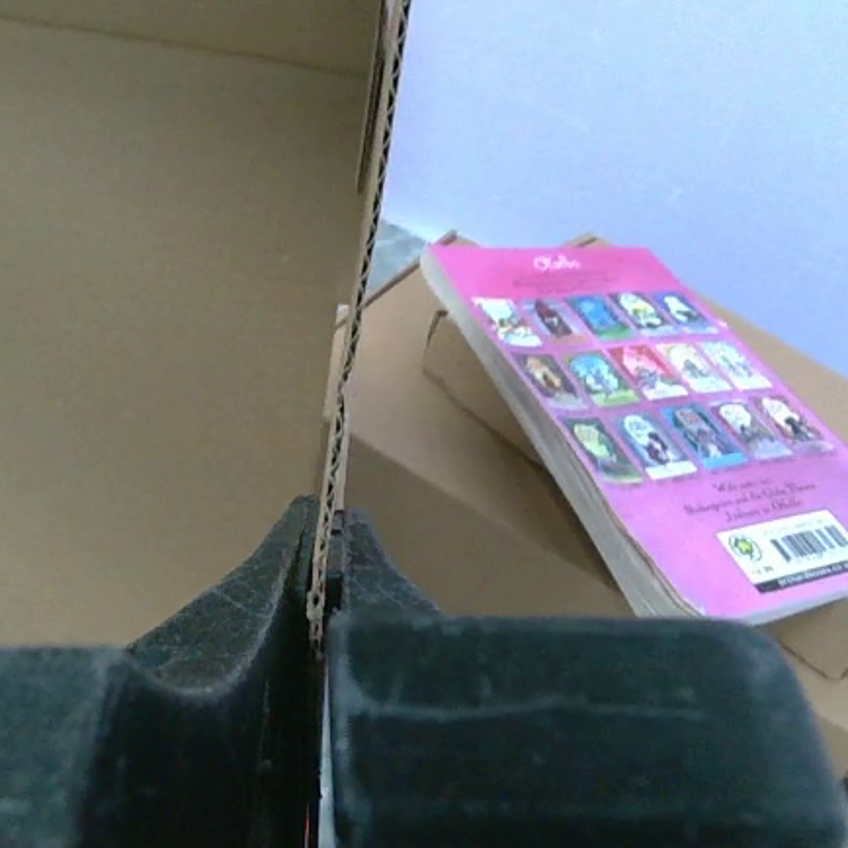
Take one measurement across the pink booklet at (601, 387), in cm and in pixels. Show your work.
Real span ≈ 19.9 cm
Opposite edges: (460, 246), (818, 604)
Apparent span = sqrt((818 - 460)^2 + (604 - 246)^2) = 506 px
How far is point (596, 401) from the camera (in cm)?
29.0
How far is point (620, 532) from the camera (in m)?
0.243
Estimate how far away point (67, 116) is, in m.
0.189
